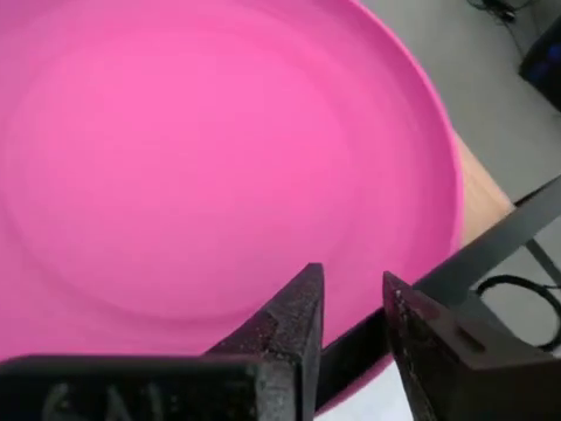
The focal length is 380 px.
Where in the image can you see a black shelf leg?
(497, 239)

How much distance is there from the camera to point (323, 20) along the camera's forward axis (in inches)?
7.90

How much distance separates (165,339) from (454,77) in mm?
1807

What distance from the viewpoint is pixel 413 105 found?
187 millimetres

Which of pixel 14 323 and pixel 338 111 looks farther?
pixel 338 111

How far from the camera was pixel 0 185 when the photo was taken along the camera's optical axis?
16.4cm

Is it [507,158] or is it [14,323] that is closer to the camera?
[14,323]

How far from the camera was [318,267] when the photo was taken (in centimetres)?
10.3

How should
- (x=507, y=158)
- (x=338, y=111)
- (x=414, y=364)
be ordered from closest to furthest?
(x=414, y=364)
(x=338, y=111)
(x=507, y=158)

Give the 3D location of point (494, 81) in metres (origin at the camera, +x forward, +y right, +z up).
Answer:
(1.687, 1.006, 0.607)

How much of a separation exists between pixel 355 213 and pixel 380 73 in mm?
77

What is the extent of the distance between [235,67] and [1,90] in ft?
0.340

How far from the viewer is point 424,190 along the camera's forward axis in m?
0.174

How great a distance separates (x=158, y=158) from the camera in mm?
180

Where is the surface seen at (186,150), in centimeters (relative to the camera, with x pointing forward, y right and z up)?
(18.3, -4.4, 2.8)

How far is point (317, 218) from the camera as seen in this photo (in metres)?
0.180

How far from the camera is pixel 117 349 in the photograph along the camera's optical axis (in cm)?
14.5

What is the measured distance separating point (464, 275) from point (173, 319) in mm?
112
